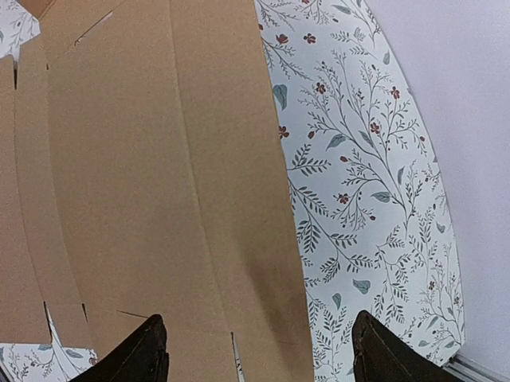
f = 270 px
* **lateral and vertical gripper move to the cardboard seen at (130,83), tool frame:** left: 0.09 m, up: 0.08 m
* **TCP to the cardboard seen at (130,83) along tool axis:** 0.12 m
